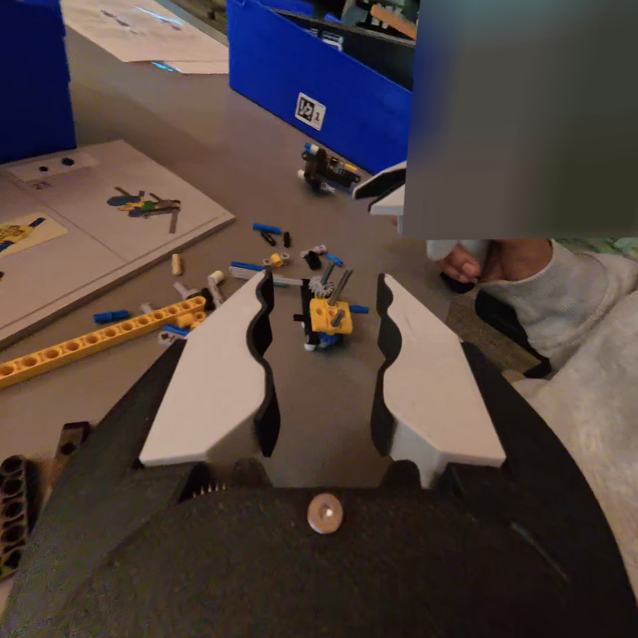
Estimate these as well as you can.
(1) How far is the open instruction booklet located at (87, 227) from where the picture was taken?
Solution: 20.3 centimeters
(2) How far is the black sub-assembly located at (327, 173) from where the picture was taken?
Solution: 33.6 centimeters
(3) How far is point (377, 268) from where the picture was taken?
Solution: 28.5 centimeters
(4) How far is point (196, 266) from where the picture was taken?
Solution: 21.8 centimeters
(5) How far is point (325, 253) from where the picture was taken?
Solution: 27.3 centimeters
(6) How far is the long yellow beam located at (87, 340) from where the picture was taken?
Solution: 16.0 centimeters
